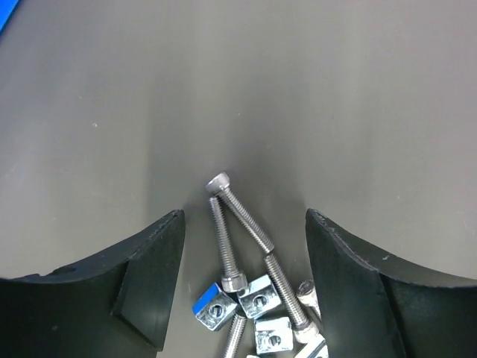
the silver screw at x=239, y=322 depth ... 15.3 cm
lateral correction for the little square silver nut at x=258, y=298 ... Right: 0.8 cm
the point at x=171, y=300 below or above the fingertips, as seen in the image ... Below
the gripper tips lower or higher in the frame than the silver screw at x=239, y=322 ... Higher
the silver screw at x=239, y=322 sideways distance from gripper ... Left: 0.2 cm
